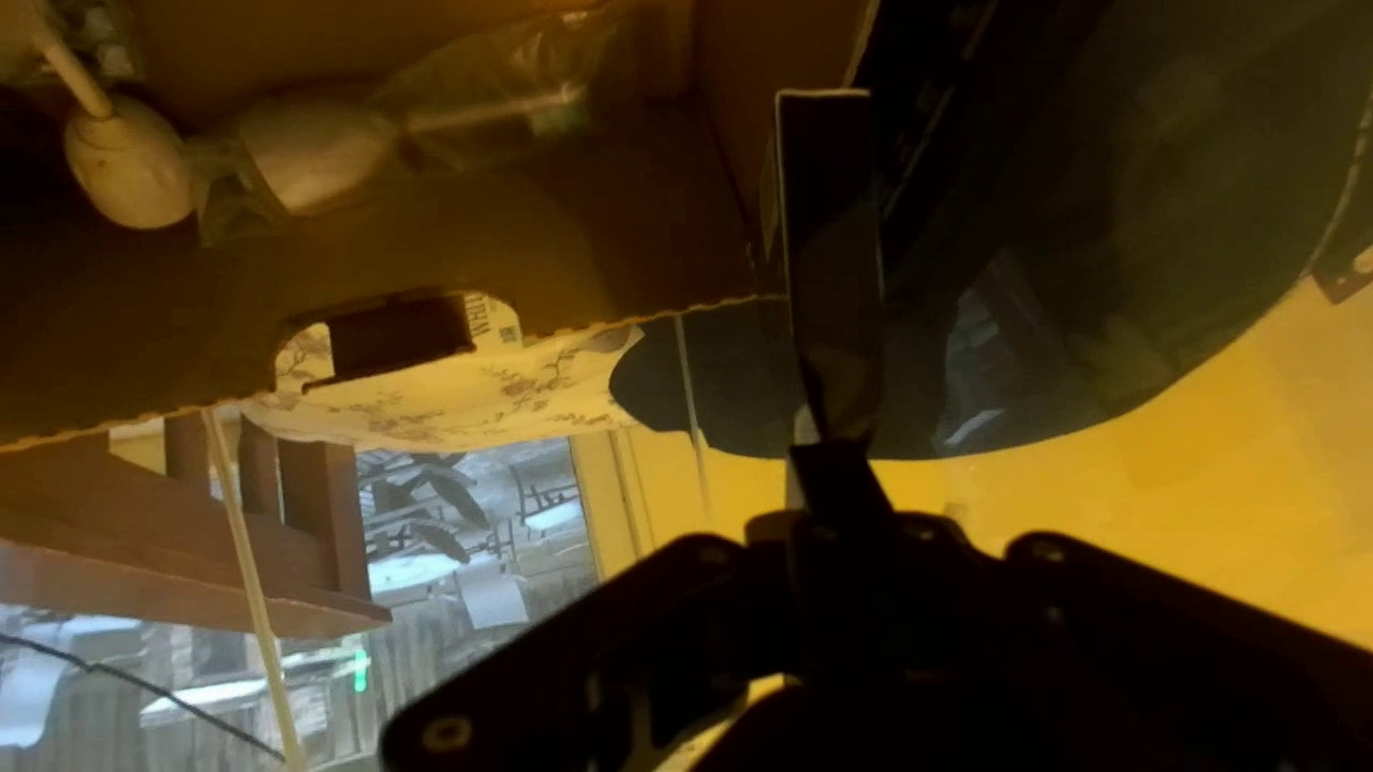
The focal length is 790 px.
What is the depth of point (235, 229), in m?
0.292
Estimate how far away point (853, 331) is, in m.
0.166
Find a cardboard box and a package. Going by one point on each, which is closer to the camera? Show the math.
Cardboard box: at (633, 226), depth ≈ 30.9 cm
Package: at (831, 257), depth ≈ 16.5 cm
Comparison: 16.5 < 30.9
Closer: package
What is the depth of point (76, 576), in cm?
35.6
